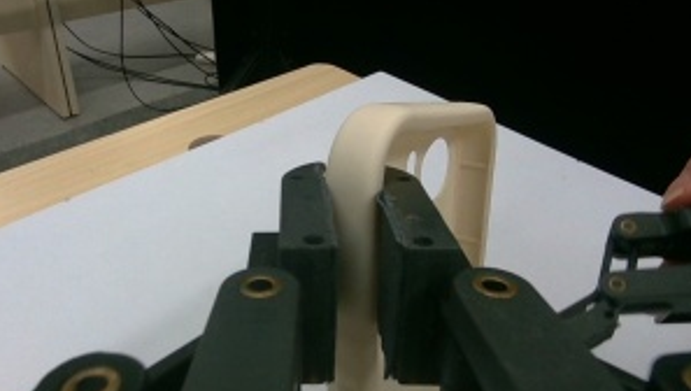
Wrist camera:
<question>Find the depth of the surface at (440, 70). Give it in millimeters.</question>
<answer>~1182 millimeters.</answer>
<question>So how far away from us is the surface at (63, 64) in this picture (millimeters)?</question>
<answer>~1498 millimeters.</answer>
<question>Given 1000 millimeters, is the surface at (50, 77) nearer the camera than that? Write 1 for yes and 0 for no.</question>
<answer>0</answer>
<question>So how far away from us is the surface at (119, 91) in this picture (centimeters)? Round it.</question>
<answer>~177 centimeters.</answer>
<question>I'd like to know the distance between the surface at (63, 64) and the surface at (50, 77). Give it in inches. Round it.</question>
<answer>~4 inches.</answer>
